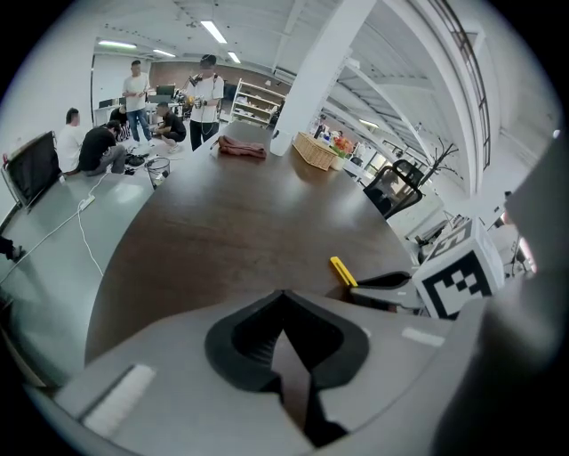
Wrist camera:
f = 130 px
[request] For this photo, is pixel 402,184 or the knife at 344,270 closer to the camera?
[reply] The knife at 344,270
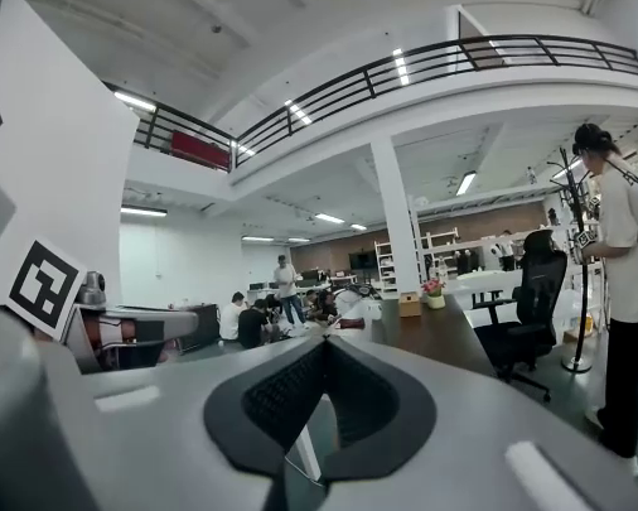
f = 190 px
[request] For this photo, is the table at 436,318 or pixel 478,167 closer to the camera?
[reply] The table at 436,318
